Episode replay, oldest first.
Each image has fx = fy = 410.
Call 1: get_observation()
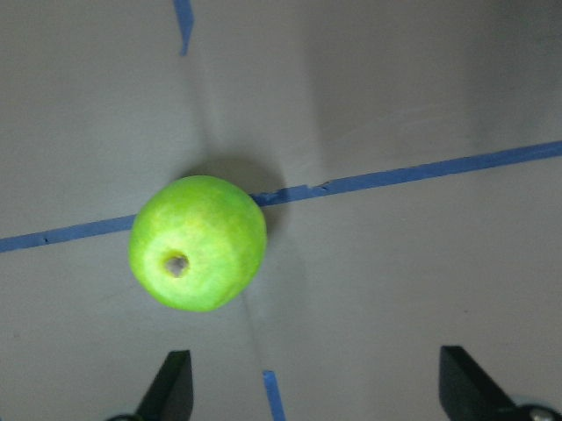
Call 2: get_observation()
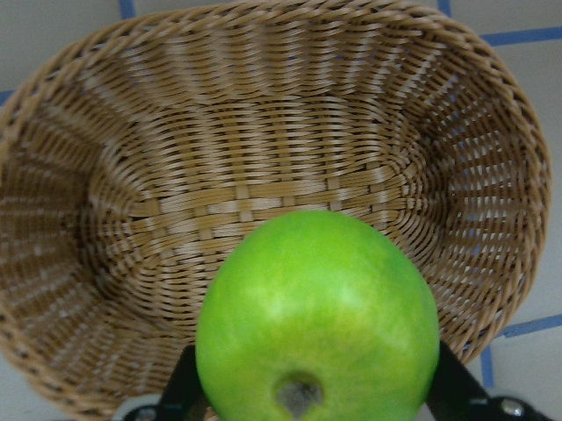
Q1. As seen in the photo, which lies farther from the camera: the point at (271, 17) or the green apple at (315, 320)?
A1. The point at (271, 17) is more distant.

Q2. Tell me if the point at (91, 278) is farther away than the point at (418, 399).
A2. Yep

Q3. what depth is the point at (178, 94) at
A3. That's 27.4 cm.

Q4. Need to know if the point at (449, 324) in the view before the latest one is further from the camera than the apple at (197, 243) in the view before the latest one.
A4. Yep

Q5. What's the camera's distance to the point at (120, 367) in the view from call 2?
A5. The camera is 24.8 cm from the point at (120, 367) in the view from call 2.

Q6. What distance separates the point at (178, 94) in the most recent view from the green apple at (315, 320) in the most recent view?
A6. Approximately 20.5 cm.

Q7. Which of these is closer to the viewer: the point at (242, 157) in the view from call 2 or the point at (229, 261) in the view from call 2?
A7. The point at (229, 261) in the view from call 2 is the nearer one.

